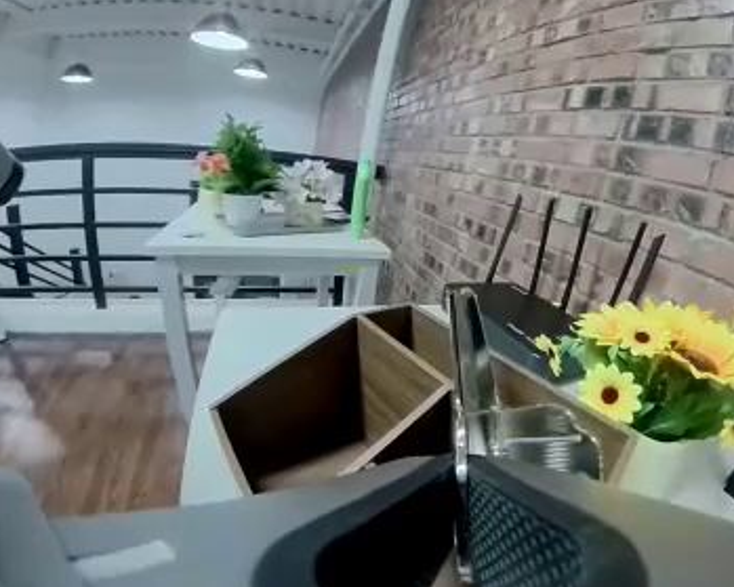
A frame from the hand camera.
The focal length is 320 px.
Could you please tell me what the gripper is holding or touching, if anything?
A clear, shiny object
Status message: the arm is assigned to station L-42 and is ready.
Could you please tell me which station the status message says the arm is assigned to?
The arm is assigned to station L-42.
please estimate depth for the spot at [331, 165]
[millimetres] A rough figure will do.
About 1695 millimeters
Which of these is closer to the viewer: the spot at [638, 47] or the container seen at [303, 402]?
The container seen at [303, 402]
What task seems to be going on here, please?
The gripper seems to be moving a clear, shiny object at the wooden compartment box.
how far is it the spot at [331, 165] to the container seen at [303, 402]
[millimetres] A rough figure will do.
About 1658 millimeters
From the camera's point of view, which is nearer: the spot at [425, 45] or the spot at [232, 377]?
The spot at [232, 377]
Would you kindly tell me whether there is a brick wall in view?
Yes, there is.
